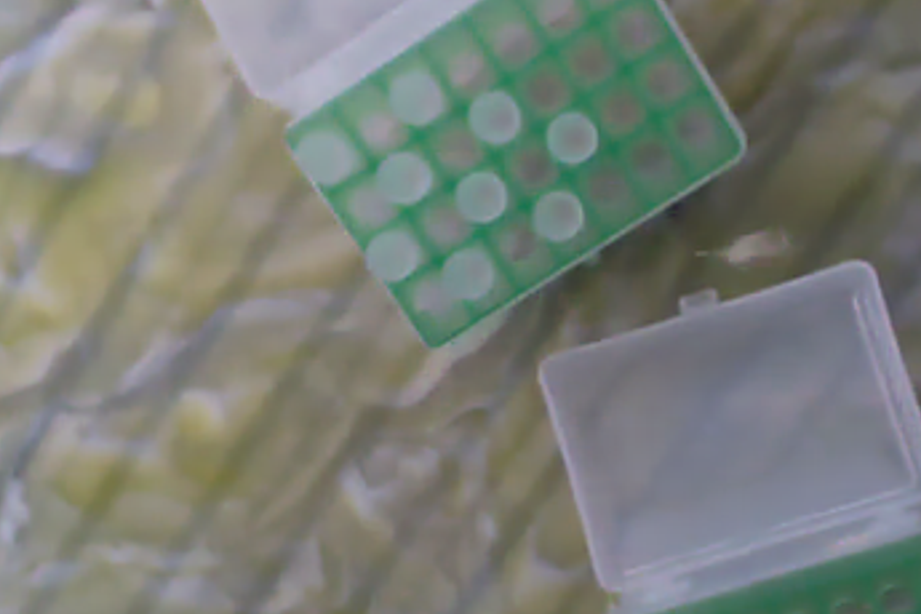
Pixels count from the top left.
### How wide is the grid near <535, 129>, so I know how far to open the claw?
Roughly 8.2 centimetres

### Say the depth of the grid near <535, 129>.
Roughly 37.2 centimetres

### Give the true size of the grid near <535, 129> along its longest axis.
Roughly 11.9 centimetres

